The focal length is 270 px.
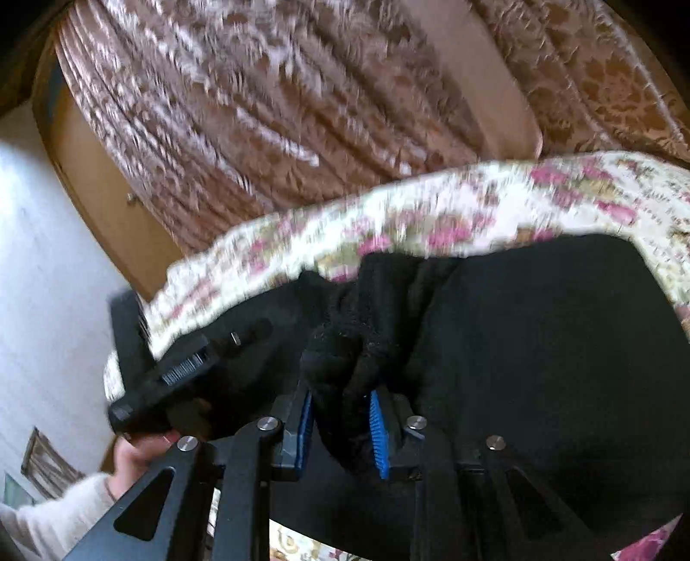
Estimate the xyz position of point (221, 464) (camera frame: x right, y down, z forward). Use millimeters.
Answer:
(-35, 48, 62)

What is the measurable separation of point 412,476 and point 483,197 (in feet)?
1.217

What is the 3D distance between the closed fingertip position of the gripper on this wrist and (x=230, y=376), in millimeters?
153

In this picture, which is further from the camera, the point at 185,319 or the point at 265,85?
the point at 185,319

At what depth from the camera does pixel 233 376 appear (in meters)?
0.233

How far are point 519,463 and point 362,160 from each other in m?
0.576

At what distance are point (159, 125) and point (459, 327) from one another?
2.682 feet

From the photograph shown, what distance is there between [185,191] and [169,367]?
700mm

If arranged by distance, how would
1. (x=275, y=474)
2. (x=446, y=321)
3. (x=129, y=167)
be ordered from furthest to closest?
1. (x=129, y=167)
2. (x=446, y=321)
3. (x=275, y=474)

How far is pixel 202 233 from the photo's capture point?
80.1 centimetres

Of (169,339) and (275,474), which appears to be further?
(169,339)

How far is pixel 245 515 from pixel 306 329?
7.91 inches

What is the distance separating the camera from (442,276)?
0.580 feet

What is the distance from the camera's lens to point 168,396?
6.50 inches

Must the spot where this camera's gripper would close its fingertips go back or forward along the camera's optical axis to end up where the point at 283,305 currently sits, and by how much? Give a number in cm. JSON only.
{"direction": "forward", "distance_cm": 14.4}

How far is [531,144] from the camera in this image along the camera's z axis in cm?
30.6

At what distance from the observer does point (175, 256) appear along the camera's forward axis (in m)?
1.016

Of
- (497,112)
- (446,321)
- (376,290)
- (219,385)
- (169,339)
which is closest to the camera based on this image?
(446,321)

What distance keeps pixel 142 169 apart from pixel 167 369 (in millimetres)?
805

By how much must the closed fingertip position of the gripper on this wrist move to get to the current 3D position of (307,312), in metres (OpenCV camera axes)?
(-0.031, -0.025, 0.122)

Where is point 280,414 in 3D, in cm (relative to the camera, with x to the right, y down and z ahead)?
(-2.0, 4.0, 8.5)

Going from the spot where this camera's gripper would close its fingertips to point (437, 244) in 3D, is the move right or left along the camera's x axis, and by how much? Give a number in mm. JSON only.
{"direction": "right", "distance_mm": 110}

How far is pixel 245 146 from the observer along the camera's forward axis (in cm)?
52.0

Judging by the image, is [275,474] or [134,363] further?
[134,363]

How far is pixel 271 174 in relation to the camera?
587 mm

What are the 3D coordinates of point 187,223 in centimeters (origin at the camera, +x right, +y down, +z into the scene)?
(-51.7, -26.3, 77.0)

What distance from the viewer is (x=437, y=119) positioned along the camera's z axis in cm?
36.6
